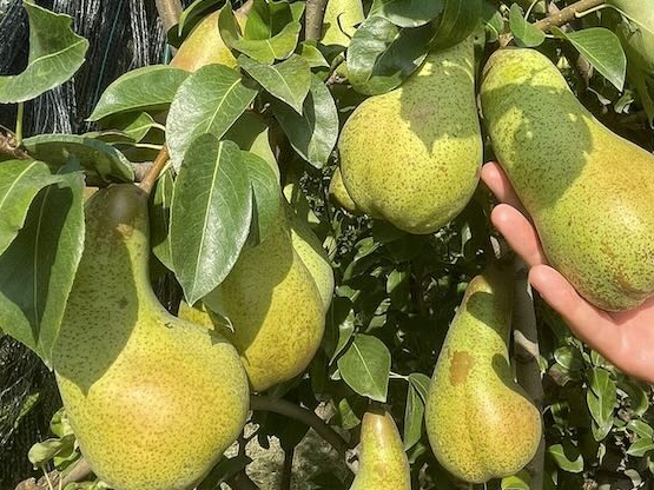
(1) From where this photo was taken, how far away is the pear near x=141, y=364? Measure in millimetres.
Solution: The distance between the lens and the pear near x=141, y=364 is 570 mm.
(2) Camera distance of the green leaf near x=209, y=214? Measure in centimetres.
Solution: The camera is separated from the green leaf near x=209, y=214 by 52.8 cm.
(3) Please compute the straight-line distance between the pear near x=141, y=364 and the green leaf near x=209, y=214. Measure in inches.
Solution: The distance of the pear near x=141, y=364 from the green leaf near x=209, y=214 is about 3.9 in.
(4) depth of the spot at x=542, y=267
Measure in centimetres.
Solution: The spot at x=542, y=267 appears at a camera distance of 66.1 cm.
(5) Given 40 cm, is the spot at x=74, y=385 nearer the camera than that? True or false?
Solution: False.
